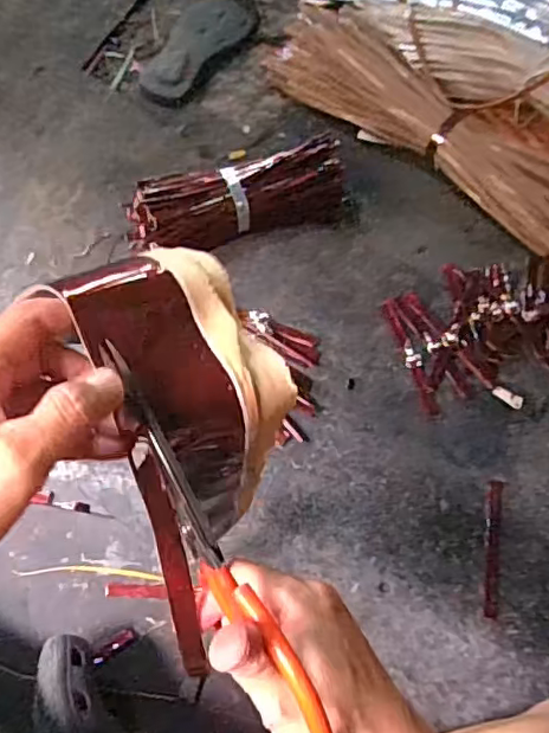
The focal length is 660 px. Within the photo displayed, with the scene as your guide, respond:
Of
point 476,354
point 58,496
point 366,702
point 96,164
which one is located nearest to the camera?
point 366,702

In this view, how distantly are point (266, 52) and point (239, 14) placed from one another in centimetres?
7.5

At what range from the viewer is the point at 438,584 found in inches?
24.81

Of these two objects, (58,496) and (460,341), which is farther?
(460,341)

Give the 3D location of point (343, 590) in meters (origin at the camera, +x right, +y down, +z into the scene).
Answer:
(0.066, 0.217, 0.613)

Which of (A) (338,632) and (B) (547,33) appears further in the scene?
(B) (547,33)

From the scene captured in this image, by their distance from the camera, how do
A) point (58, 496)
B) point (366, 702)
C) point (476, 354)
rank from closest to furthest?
point (366, 702), point (58, 496), point (476, 354)

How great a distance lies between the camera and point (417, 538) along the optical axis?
653 mm

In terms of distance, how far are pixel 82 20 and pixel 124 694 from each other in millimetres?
912

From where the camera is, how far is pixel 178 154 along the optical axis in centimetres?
88.4

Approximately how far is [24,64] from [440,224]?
1.949 ft

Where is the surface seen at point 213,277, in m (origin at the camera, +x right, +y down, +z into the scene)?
(-0.033, -0.043, 0.354)

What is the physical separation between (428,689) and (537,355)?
368 mm

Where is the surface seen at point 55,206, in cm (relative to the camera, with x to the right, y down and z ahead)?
(-26.8, -18.7, 82.0)

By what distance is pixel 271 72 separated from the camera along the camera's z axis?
3.174ft

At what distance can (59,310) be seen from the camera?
300mm

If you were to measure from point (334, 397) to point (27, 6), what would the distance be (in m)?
0.747

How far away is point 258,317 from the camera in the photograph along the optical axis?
747 mm

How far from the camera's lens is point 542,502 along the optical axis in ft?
2.206

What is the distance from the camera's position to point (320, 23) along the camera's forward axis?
933 mm

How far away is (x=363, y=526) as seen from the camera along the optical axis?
25.60 inches

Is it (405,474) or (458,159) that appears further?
(458,159)

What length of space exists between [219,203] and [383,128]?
0.882 ft
